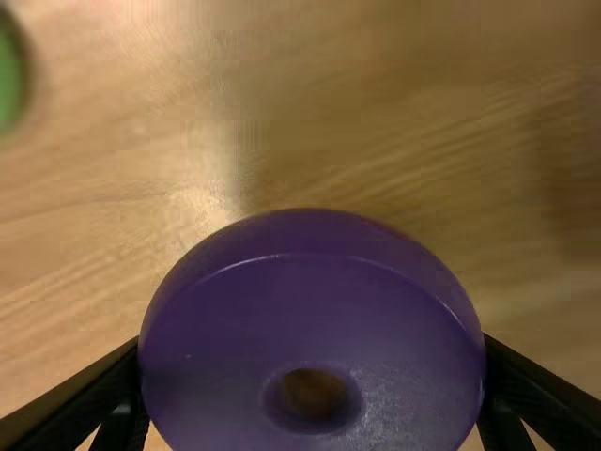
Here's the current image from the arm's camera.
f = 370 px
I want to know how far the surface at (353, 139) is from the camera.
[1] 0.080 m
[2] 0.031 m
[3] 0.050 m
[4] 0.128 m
[4] 0.128 m
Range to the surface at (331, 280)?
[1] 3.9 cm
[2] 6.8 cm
[2] 6.8 cm
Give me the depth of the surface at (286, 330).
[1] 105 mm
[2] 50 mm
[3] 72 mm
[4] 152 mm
[3] 72 mm
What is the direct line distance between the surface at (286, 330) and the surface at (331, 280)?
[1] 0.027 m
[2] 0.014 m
[2] 0.014 m
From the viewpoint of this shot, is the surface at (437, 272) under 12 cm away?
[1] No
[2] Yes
[2] Yes
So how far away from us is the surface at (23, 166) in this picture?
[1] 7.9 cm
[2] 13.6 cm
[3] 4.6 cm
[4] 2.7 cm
[2] 13.6 cm
